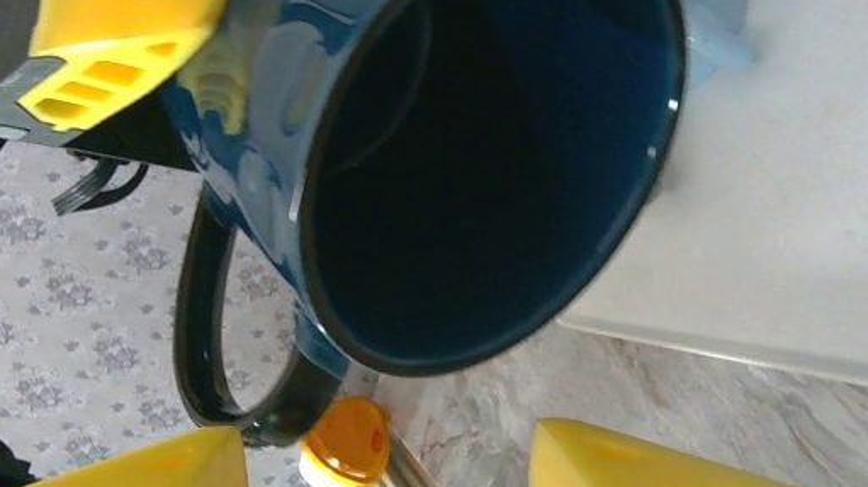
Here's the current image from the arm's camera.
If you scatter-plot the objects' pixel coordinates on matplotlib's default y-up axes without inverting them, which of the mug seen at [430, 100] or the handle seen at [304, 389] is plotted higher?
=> the handle
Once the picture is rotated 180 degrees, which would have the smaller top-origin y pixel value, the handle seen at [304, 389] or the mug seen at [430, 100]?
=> the handle
